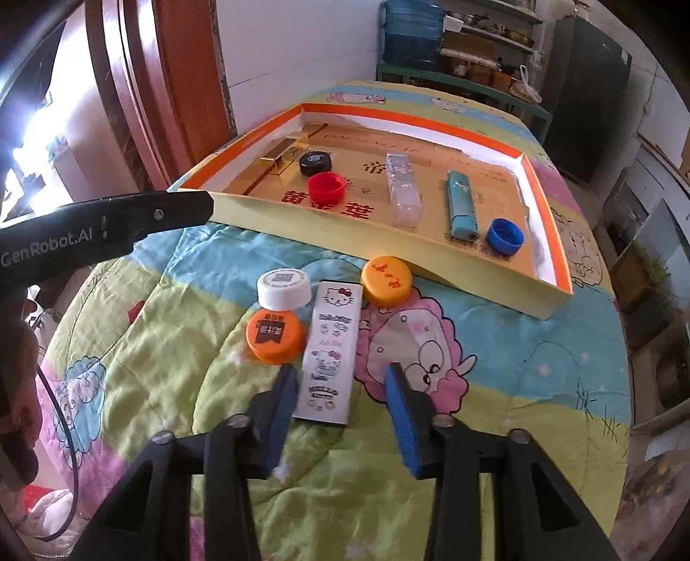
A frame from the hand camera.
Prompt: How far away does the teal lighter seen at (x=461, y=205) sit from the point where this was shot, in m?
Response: That's 0.185 meters.

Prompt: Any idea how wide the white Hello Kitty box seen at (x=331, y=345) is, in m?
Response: About 0.025 meters.

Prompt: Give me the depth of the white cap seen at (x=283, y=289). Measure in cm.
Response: Somewhere near 13.8 centimeters.

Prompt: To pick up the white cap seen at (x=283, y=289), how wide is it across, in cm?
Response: Best guess: 3.0 centimeters.

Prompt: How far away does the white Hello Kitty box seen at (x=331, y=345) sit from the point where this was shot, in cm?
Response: It's roughly 13.0 centimeters from the lens.

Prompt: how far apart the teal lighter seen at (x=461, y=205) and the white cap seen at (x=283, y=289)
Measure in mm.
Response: Straight line: 151 millimeters.

